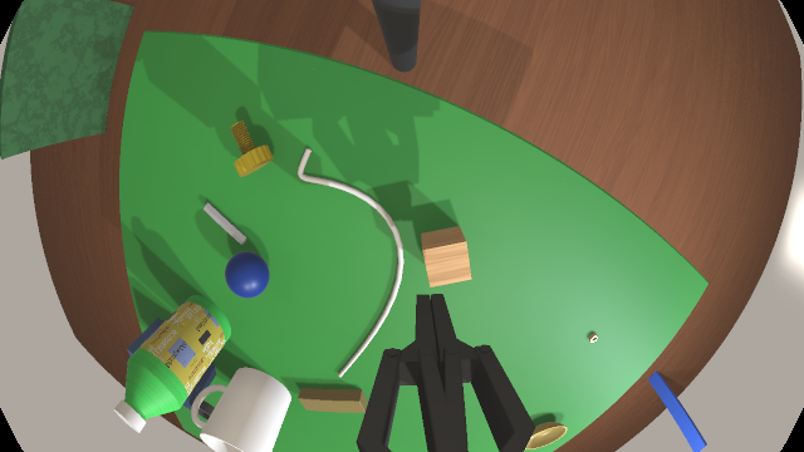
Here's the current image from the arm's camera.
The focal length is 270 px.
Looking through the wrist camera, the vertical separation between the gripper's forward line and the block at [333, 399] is 18 cm down.
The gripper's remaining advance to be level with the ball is 3 cm.
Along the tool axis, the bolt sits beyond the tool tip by 4 cm.
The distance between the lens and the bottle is 16 cm.
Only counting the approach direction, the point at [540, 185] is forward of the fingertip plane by 6 cm.
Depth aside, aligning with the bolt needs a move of 12 cm to the left and 9 cm up.
